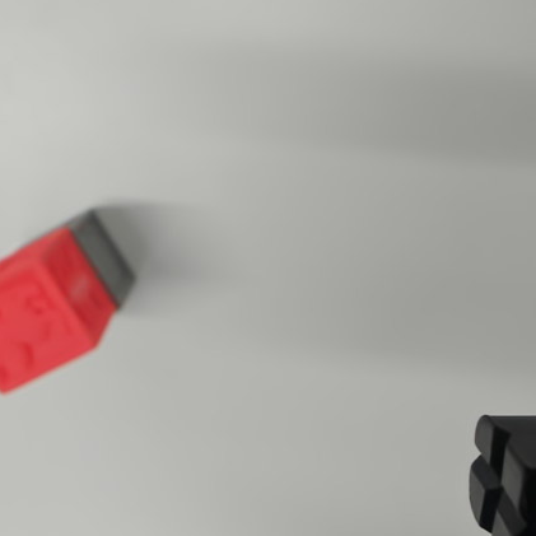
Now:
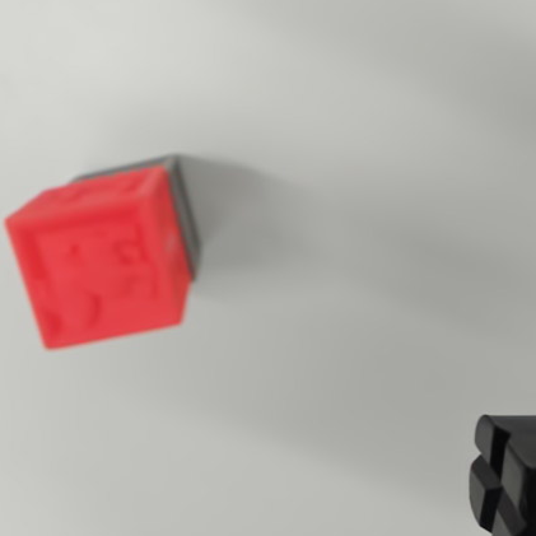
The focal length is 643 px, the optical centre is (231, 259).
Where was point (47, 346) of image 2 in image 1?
[1, 391]
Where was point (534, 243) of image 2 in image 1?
[413, 199]
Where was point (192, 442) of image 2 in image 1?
[181, 439]
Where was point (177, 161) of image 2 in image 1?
[93, 212]
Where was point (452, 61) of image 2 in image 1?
[291, 69]
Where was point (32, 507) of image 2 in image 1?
[69, 524]
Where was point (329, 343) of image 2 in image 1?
[267, 327]
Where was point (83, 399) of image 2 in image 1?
[81, 425]
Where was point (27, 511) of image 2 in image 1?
[66, 528]
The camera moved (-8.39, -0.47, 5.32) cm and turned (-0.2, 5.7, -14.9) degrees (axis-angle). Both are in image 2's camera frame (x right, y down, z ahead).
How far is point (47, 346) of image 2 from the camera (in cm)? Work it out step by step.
Match in image 1: (1, 391)
Lens distortion: small
Without the rotation = (1, 391) rotated by (0.2, -5.7, 14.9) degrees = (-101, 320)
Parallax in x = -101 - 47 = -148 px
Pixels from centre = -101 - 231 = -332 px
Depth = (focal length * move right - pixels from centre * move ahead) / parallax = (643 * (-8.39) - (-332) * 5.32) / (-148) = (-5394.77 - (-1766.24)) / (-148) = -3628.53 / (-148) = 24.5 cm
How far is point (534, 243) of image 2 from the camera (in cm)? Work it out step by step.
Match in image 1: (413, 199)
Lens distortion: small
Without the rotation = (413, 199) rotated by (0.2, -5.7, 14.9) degrees = (356, 238)
Parallax in x = 356 - 534 = -178 px
Pixels from centre = 356 - 231 = 125 px
Depth = (focal length * move right - pixels from centre * move ahead) / parallax = (643 * (-8.39) - 125 * 5.32) / (-178) = (-5394.77 - 665) / (-178) = -6059.77 / (-178) = 34.0 cm
